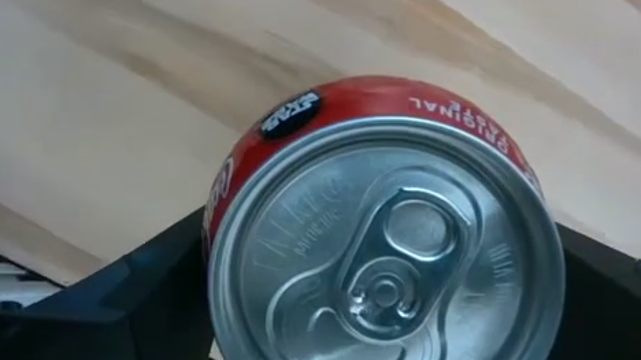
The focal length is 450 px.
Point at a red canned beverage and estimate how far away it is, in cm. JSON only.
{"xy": [385, 252], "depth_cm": 7.0}
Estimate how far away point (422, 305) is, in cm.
7.2
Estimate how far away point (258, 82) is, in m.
0.195
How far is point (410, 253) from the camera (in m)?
0.071
